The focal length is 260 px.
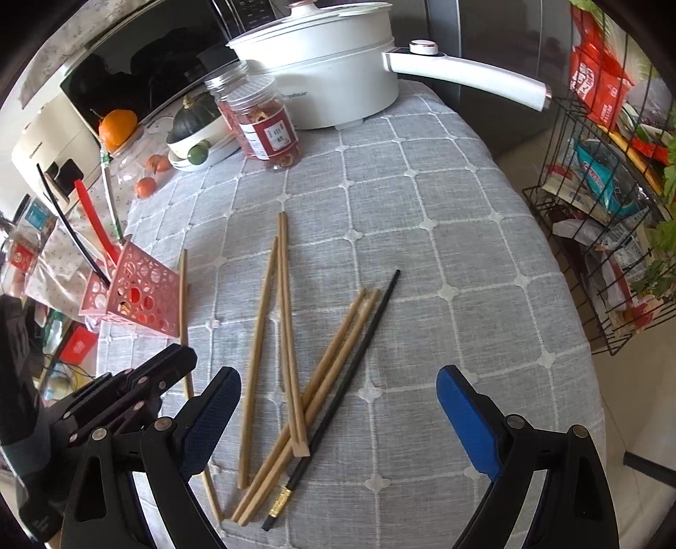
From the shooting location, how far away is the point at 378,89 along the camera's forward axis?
0.263m

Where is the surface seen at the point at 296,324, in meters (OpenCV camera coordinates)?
(-0.036, 0.023, 0.215)

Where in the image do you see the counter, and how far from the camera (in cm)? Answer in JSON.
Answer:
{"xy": [423, 262], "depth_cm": 21.2}

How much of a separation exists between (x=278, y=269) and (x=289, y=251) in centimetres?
2.3

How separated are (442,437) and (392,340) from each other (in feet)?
0.272

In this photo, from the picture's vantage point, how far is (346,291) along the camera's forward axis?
8.55 inches

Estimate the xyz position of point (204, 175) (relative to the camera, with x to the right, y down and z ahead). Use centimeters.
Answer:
(-21.6, -19.5, 34.2)

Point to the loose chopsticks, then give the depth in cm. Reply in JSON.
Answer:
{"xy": [287, 338], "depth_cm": 20.2}

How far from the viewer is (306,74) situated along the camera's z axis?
221 millimetres

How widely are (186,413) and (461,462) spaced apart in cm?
17.3

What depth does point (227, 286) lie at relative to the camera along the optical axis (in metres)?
0.246

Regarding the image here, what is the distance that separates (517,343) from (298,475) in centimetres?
19.4

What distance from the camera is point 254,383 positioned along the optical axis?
0.199 m

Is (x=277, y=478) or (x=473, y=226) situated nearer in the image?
(x=277, y=478)

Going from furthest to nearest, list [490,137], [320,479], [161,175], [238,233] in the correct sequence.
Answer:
[490,137] → [161,175] → [238,233] → [320,479]

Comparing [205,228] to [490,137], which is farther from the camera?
[490,137]

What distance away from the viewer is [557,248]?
29.7 cm

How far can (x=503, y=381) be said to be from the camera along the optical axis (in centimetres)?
15.8

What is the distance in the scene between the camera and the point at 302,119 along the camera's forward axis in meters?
0.289
